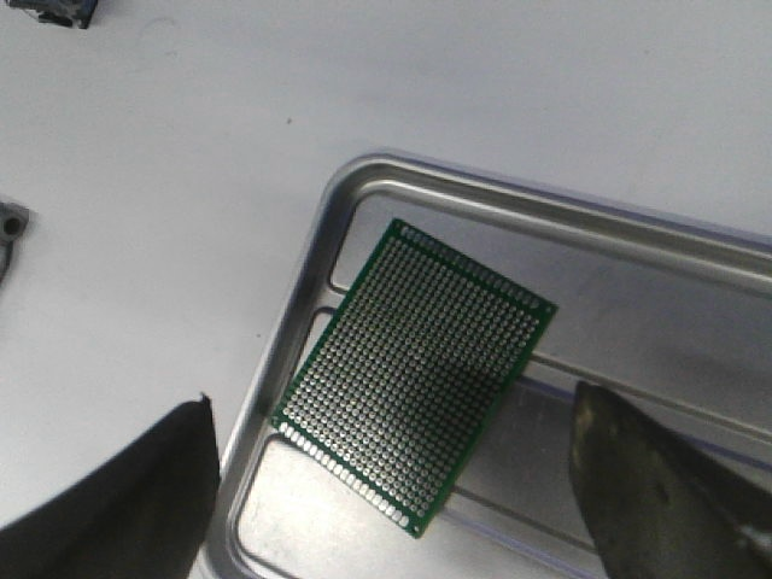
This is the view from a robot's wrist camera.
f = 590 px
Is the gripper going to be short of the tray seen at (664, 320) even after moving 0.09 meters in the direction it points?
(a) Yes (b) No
b
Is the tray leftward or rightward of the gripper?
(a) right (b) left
a
